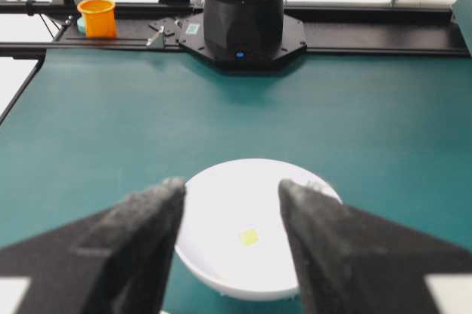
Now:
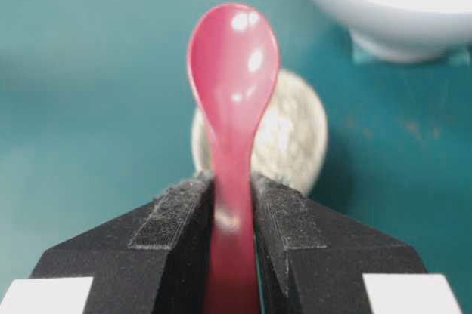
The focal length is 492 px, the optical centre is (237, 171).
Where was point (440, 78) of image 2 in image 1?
[273, 309]
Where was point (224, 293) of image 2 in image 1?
out of view
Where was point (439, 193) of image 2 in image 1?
out of view
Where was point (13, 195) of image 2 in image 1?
out of view
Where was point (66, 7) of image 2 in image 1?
[22, 237]
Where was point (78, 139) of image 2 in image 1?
out of view
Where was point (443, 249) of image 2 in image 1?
out of view
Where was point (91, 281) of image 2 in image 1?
on the gripper
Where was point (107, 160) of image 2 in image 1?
out of view
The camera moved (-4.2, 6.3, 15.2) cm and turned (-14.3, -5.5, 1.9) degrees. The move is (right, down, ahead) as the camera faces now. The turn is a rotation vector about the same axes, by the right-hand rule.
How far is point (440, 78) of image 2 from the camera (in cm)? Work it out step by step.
Match in image 1: (273, 309)
Lens distortion: small
With the camera's turn undone = (273, 309) rotated by (14.3, 5.5, -1.9) degrees = (321, 182)
Shift in x = 321 − 440 = -119 px
Pixels from centre = 321 − 237 = 84 px
Depth = (focal length × move right − pixels from centre × move ahead) / shift = (492 × (-4.2) − 84 × 15.2) / (-119) = (-2066.4 − 1276.8) / (-119) = -3343.2 / (-119) = 28.1 cm
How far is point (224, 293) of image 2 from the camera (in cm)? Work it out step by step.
Match in image 1: out of view, so can't triangulate
Depth ≈ 14.7 cm
